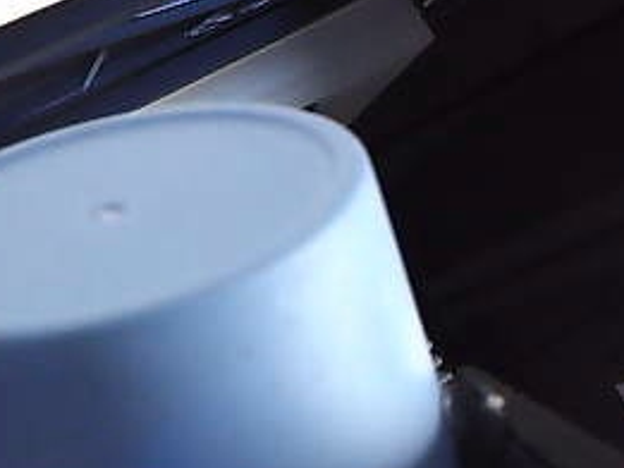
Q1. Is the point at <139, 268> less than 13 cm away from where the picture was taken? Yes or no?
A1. Yes

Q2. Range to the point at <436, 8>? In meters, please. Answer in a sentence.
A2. The z-distance from the camera to the point at <436, 8> is 3.885 m.

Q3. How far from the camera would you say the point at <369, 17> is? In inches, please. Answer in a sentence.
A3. The point at <369, 17> lies at roughly 149.0 in from the camera.

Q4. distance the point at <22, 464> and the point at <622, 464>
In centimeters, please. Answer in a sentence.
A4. The straight-line distance between the point at <22, 464> and the point at <622, 464> is 5.7 cm.

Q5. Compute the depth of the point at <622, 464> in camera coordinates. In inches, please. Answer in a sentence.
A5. The range from the camera to the point at <622, 464> is 4.3 in.

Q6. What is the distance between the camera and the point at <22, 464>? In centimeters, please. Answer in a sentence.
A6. The camera sees the point at <22, 464> at a depth of 9.5 cm.

